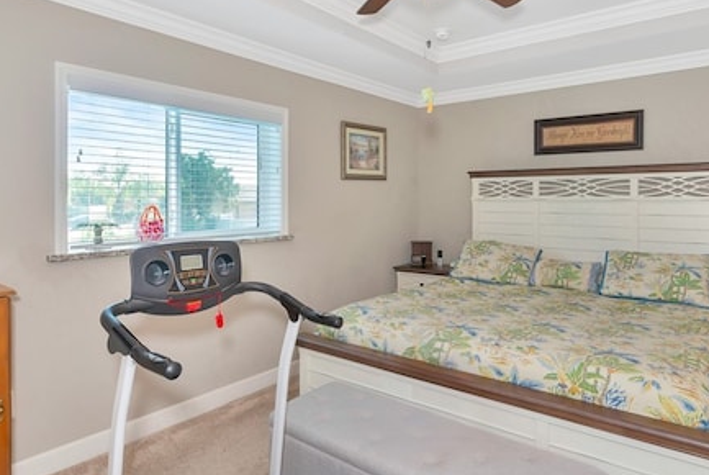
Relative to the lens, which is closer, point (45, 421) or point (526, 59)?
point (45, 421)

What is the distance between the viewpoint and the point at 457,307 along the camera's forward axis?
2983 millimetres

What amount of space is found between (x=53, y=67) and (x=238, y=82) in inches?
44.0

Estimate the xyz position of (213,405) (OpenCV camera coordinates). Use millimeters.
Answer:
(-923, 1112, 3353)

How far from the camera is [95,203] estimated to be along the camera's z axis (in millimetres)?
2771

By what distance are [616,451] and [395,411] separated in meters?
0.92

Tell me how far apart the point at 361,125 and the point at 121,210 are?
2173mm

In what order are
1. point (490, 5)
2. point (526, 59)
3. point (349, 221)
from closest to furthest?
point (490, 5)
point (526, 59)
point (349, 221)

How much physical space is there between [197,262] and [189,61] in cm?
185

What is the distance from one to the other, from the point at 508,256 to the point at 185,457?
8.63 ft

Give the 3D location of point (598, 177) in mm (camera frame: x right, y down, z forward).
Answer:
(2064, -506, 3727)

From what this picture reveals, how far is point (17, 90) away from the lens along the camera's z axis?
7.95 ft

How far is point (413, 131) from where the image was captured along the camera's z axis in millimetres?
4914

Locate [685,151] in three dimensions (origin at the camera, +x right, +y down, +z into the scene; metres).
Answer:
(2.59, -0.67, 3.38)

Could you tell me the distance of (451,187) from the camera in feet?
15.6

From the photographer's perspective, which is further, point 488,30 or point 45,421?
point 488,30

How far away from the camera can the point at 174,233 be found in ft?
10.2

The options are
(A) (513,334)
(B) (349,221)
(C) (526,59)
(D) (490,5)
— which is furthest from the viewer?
(B) (349,221)

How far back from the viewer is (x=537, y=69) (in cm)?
371

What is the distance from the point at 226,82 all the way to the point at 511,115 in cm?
258

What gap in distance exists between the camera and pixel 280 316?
147 inches

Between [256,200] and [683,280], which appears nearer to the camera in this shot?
[683,280]

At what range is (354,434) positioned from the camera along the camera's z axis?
6.64ft
